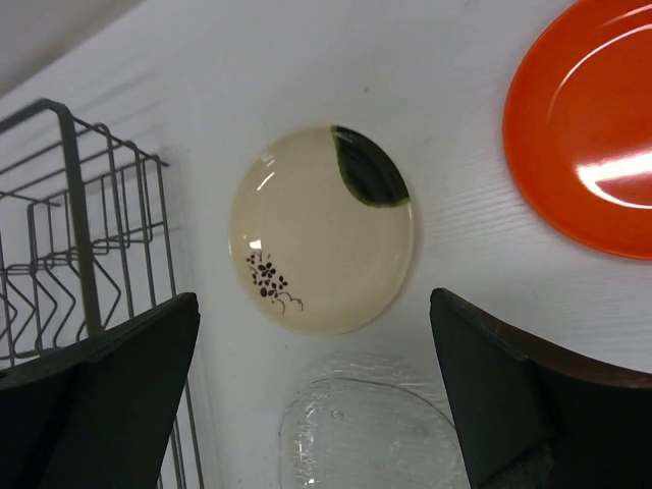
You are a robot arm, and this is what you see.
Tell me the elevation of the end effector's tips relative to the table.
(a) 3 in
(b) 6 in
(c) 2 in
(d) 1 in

(b)

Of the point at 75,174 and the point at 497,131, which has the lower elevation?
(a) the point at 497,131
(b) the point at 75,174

(a)

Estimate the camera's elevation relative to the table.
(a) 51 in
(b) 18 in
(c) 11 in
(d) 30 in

(c)

